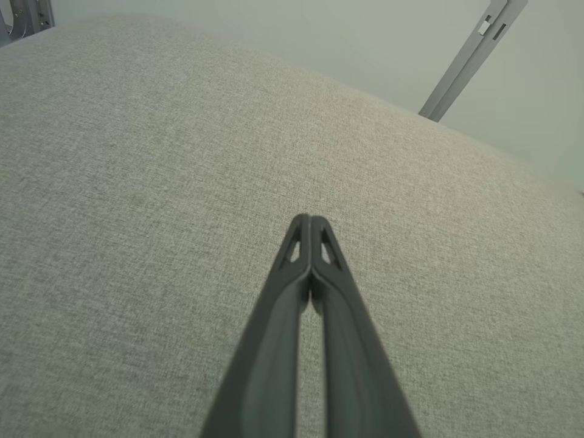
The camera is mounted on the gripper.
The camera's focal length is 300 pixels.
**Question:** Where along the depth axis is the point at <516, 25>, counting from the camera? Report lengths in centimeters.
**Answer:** 56.4

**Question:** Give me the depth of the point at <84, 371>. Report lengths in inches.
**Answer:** 5.2

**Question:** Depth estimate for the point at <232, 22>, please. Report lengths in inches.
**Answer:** 25.1

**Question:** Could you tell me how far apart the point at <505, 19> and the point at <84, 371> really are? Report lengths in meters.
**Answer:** 0.827

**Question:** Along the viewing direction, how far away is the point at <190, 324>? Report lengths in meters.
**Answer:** 0.154

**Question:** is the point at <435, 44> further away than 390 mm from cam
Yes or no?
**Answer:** Yes

